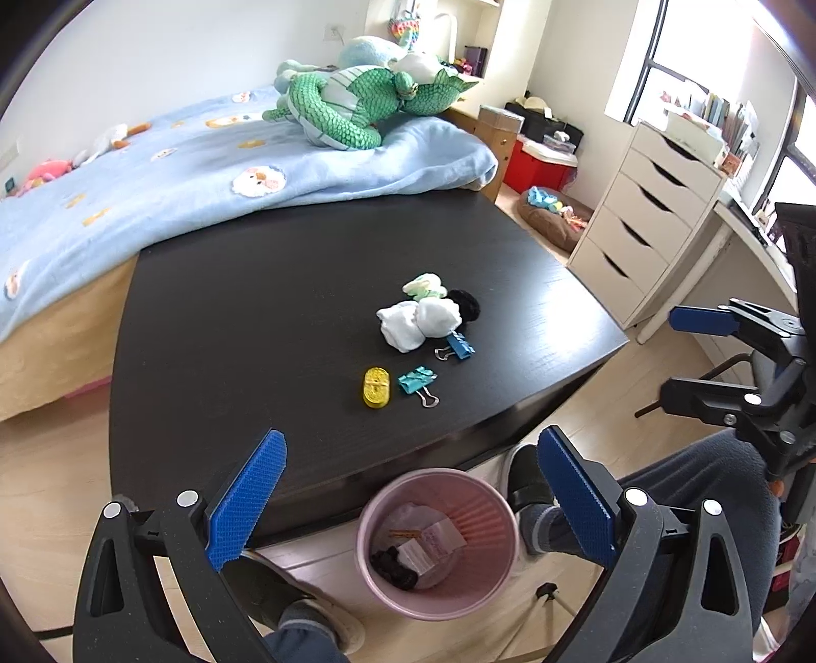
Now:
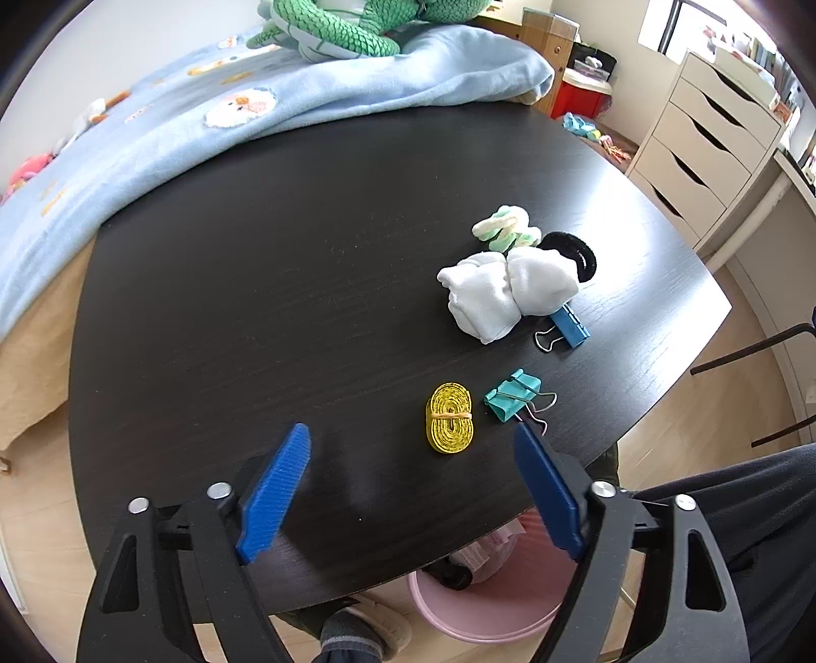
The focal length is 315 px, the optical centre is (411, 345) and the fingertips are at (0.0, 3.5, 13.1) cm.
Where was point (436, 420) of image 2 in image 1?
[367, 385]
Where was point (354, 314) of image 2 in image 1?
[327, 331]
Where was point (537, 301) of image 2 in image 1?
[431, 326]
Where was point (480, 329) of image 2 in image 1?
[398, 342]
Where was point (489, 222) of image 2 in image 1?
[412, 283]
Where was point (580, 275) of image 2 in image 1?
[465, 313]
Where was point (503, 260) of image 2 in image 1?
[415, 305]
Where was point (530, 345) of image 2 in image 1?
[433, 356]
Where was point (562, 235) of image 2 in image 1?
[457, 291]
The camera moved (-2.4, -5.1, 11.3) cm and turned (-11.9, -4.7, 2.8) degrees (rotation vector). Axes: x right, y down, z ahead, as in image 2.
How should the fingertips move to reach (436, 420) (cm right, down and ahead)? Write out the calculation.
Match in image 1: (367, 385)
Lens distortion: small
Corrected for the turn = (367, 385) rotated by (11.9, 4.7, -2.8) degrees = (394, 321)
Parallax in y = 321 - 420 = -99 px
Pixels from centre = 321 - 345 = -24 px
Depth = (focal length × move down - pixels from centre × move ahead) / parallax = (315 × (-5.1) - (-24) × 11.3) / (-99) = (-1606.5 - (-271.2)) / (-99) = -1335.3 / (-99) = 13.5 cm
Right of the camera = (x - centre x) × depth / focal length = (436 - 411) × 13.5 / 315 = 1.1 cm
Down from the camera = (y - centre y) × depth / focal length = (420 - 345) × 13.5 / 315 = 3.2 cm
From the fingertips = (right, down, depth) - fingertips = (1.1, 3.2, 13.5) - (0.0, 3.5, 13.1) = (1.1, -0.3, 0.4) cm
Would closing now pinch that exact spot? yes
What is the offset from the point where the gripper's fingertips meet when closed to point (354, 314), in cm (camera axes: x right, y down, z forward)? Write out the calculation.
Match in image 1: (327, 331)
Lens distortion: small
Corrected for the turn = (327, 331) rotated by (11.9, 4.7, -2.8) degrees = (350, 268)
Parallax in y = 268 - 314 = -46 px
Pixels from centre = 268 - 345 = -77 px
Depth = (focal length × move down - pixels from centre × move ahead) / parallax = (315 × (-5.1) - (-77) × 11.3) / (-46) = (-1606.5 - (-870.1)) / (-46) = -736.4 / (-46) = 16.0 cm
Right of the camera = (x - centre x) × depth / focal length = (354 - 411) × 16.0 / 315 = -2.9 cm
Down from the camera = (y - centre y) × depth / focal length = (314 - 345) × 16.0 / 315 = -1.6 cm
From the fingertips = (right, down, depth) - fingertips = (-2.9, -1.6, 16.0) - (0.0, 3.5, 13.1) = (-2.9, -5.1, 2.9) cm
Would closing now pinch that exact spot? no
